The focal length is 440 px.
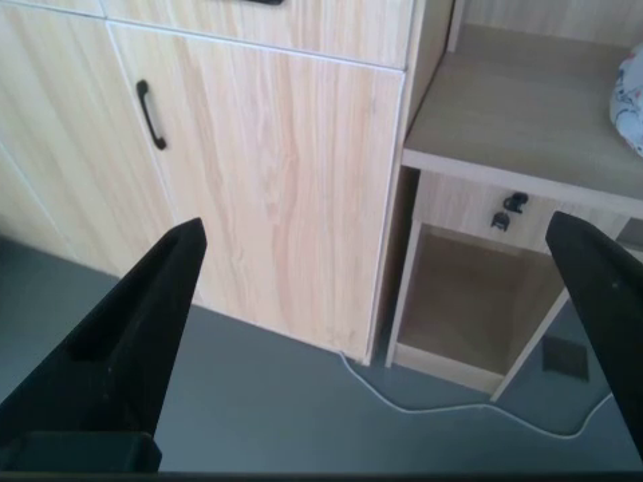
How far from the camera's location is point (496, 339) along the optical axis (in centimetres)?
101.8

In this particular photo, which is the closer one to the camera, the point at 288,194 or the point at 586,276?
the point at 586,276

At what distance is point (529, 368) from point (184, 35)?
3.427 feet

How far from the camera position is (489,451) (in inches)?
38.14

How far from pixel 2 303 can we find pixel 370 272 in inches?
41.52

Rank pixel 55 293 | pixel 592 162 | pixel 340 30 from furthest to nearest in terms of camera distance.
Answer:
pixel 55 293, pixel 592 162, pixel 340 30

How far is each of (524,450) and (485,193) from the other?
68.1 cm

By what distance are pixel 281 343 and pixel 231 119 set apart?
2.134 ft

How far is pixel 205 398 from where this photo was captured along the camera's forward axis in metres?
1.053

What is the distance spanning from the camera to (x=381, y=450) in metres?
0.973

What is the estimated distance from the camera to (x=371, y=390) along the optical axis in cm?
106.2

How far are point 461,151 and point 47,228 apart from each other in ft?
3.448

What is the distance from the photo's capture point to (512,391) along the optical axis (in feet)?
3.446

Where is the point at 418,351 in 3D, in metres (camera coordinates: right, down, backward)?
(0.226, 0.259, -1.013)

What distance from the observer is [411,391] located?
1.058 metres

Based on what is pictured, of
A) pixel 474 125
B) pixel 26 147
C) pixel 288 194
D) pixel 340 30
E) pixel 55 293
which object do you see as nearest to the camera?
pixel 340 30

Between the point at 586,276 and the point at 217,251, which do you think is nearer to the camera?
the point at 586,276

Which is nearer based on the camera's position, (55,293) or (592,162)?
(592,162)

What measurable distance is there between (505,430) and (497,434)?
2.2 centimetres

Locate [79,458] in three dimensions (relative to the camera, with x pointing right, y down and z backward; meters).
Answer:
(-0.035, 0.032, -0.064)

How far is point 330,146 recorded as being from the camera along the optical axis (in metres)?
0.646

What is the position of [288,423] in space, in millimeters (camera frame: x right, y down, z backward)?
(-75, 425, -1012)

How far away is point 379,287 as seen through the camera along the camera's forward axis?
2.735ft
